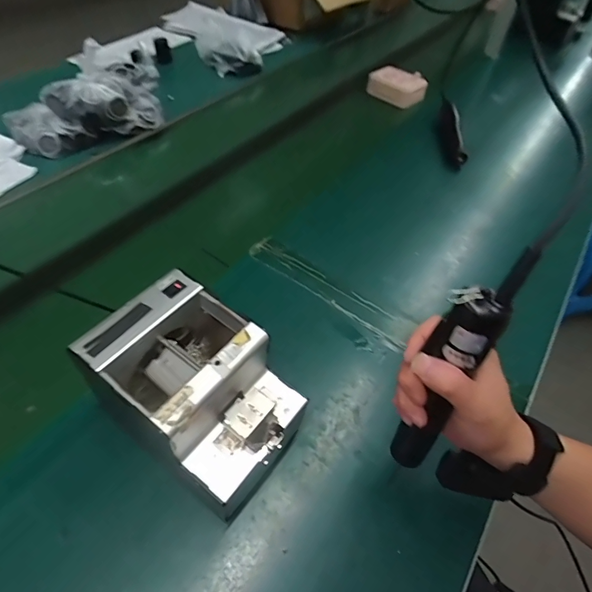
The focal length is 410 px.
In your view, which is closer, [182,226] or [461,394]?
[461,394]

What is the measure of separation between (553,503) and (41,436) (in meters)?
0.52

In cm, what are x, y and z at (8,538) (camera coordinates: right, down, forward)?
(-27.1, 22.9, 38.6)

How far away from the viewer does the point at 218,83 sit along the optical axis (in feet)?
3.50

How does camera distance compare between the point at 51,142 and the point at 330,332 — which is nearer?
the point at 330,332

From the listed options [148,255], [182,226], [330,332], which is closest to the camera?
[330,332]

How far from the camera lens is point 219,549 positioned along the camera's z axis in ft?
1.29

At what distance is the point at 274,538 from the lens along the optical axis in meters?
0.40

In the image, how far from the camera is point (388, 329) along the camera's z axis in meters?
0.58

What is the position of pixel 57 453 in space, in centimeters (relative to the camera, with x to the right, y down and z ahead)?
(-25.5, 16.9, 43.7)

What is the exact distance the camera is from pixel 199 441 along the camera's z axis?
0.37 metres

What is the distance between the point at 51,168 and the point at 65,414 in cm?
50.7

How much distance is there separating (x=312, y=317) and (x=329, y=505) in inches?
9.48

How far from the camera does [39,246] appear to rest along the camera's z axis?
76.5 cm

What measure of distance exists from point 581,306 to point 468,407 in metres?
1.57

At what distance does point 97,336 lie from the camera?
1.167ft

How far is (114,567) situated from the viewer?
15.18 inches

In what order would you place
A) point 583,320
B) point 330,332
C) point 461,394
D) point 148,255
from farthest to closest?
point 583,320
point 148,255
point 330,332
point 461,394

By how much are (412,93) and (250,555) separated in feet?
3.27

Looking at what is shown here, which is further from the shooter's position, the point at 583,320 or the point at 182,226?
the point at 583,320

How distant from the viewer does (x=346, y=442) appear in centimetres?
46.7

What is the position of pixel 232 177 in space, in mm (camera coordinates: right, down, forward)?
(-188, -350, 1219)

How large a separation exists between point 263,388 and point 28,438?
0.27m
